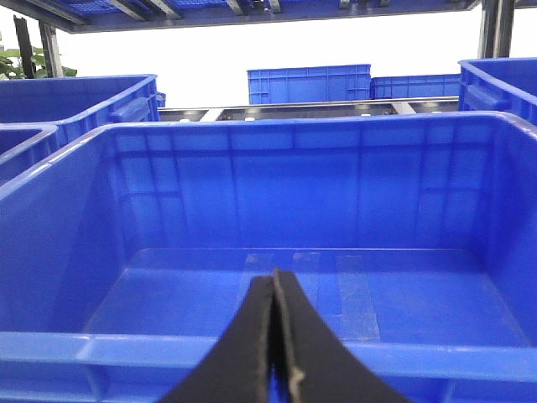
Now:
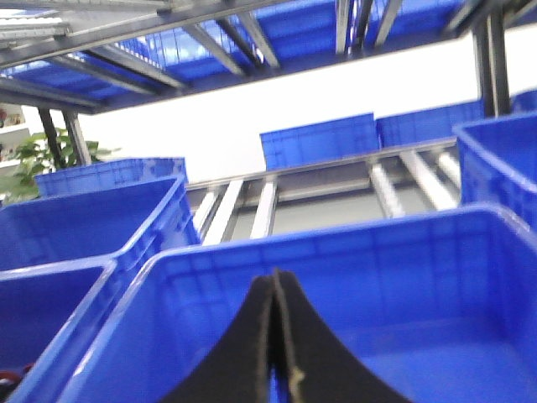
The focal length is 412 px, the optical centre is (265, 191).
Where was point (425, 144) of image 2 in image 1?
[419, 98]
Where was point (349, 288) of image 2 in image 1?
[323, 194]
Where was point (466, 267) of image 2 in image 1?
[457, 185]
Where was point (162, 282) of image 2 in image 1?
[109, 157]
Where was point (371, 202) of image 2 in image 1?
hidden
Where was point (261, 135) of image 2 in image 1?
[249, 72]
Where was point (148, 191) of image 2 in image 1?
[114, 86]
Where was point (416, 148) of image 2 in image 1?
[410, 99]
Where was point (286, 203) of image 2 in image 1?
hidden
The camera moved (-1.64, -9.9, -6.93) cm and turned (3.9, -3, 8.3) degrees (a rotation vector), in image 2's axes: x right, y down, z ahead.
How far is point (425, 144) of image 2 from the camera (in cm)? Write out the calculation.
In image 1: (419, 98)
Lens distortion: small
Without the rotation = (419, 98) rotated by (-3.9, 3, -8.3) degrees = (428, 103)
Disparity in y = 103 − 144 = -41 px
Pixels from centre = 103 − 191 = -88 px
Depth = (focal length × move down − pixels from centre × move ahead) / disparity = (412 × (-9.9) − (-88) × (-6.93)) / (-41) = (-4078.8 − 609.84) / (-41) = -4688.64 / (-41) = 114.4 cm
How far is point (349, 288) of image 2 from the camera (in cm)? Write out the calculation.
In image 1: (323, 194)
Lens distortion: small
Without the rotation = (323, 194) rotated by (-3.9, 3, -8.3) degrees = (347, 212)
Disparity in y = 212 − 288 = -76 px
Pixels from centre = 212 − 191 = 21 px
Depth = (focal length × move down − pixels from centre × move ahead) / disparity = (412 × (-9.9) − 21 × (-6.93)) / (-76) = (-4078.8 − (-145.53)) / (-76) = -3933.27 / (-76) = 51.8 cm
